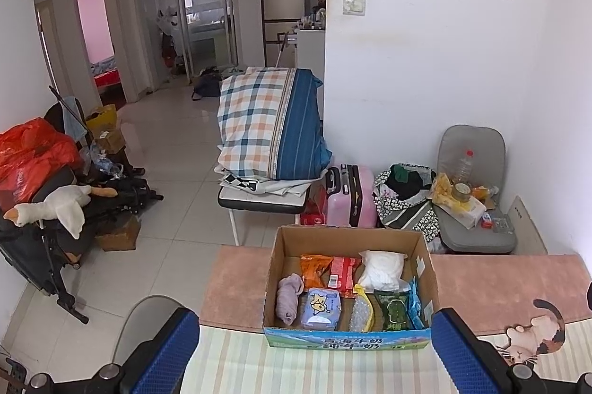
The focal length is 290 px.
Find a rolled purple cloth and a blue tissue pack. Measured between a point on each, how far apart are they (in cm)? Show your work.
Rolled purple cloth: pixel (290, 298), depth ≈ 56.9 cm
Blue tissue pack: pixel (321, 308), depth ≈ 56.9 cm
Difference across the image ≈ 6.5 cm
Depth difference = 56.9 - 56.9 = 0.0 cm
Distance = sqrt(difference across the image^2 + depth difference^2) = sqrt(6.5^2 + 0.0^2) = 6.5 cm
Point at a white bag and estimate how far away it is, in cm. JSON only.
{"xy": [381, 269], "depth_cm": 60.1}
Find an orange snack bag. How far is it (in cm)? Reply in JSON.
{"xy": [316, 270], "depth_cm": 62.3}
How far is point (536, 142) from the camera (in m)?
0.952
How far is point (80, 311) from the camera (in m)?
1.244
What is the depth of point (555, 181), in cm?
83.8
